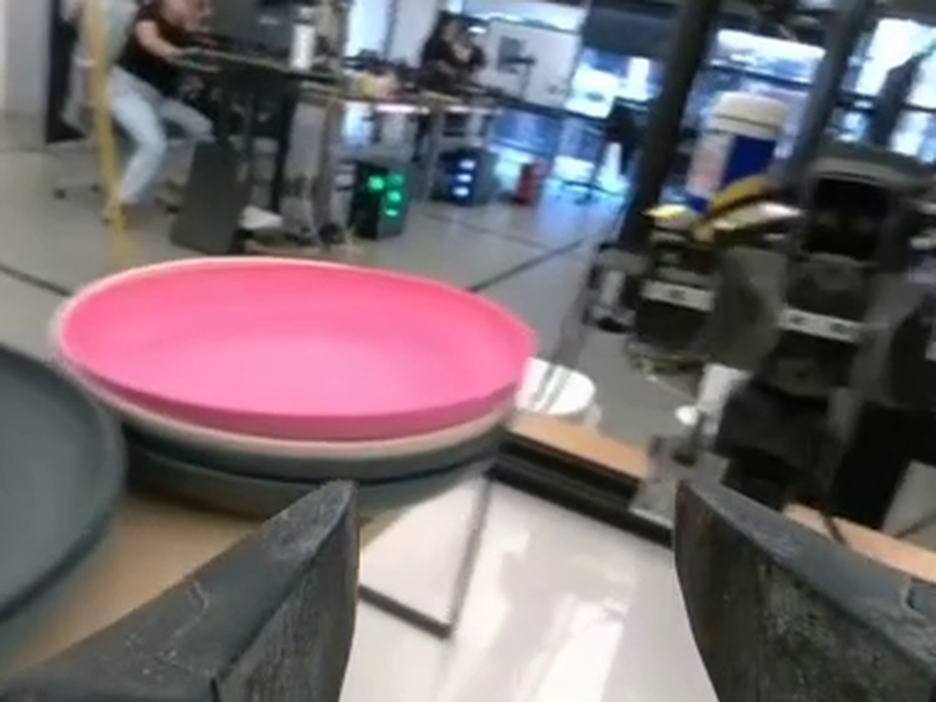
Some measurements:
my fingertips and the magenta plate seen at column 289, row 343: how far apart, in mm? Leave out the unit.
296

